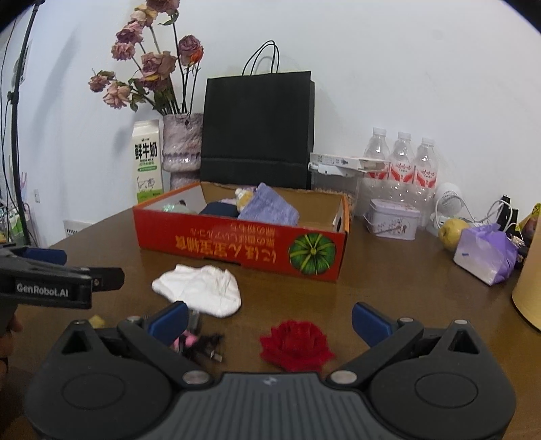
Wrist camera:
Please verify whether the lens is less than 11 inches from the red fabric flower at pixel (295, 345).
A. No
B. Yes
B
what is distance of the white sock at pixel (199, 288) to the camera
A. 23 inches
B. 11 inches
B
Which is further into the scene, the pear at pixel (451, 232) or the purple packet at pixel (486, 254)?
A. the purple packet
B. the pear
B
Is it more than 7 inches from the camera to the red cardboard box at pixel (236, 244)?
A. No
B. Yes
B
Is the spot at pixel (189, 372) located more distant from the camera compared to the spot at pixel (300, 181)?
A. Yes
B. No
B
